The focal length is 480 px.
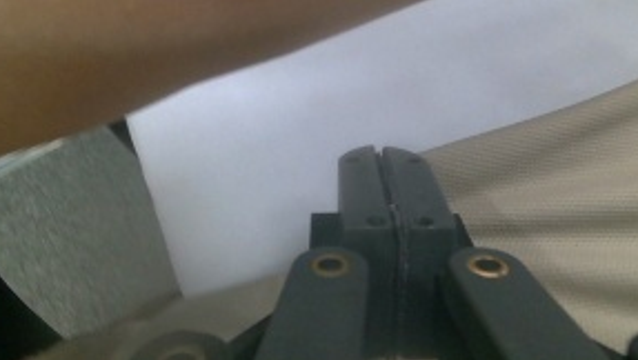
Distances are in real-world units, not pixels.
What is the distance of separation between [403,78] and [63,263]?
1.027m

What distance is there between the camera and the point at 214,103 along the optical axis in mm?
178

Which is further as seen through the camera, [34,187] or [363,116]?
[34,187]

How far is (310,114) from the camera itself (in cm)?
17.0

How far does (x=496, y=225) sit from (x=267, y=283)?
0.068 meters

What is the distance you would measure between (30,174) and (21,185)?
0.101ft

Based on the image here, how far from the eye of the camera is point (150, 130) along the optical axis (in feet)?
0.586

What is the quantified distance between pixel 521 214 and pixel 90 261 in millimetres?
1027

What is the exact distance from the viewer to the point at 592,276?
129 millimetres

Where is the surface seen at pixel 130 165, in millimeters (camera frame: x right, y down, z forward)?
(-426, -34, 1106)

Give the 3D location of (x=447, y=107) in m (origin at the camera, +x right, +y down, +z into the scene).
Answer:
(0.044, -0.025, 0.163)

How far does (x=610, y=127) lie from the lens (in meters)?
0.147

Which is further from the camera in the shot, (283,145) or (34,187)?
(34,187)

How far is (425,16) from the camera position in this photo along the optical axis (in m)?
0.182

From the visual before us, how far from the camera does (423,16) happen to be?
0.596 ft

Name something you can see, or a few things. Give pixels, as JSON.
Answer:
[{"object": "forearm", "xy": [198, 14]}]

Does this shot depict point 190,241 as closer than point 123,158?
Yes

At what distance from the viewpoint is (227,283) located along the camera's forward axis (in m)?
0.143
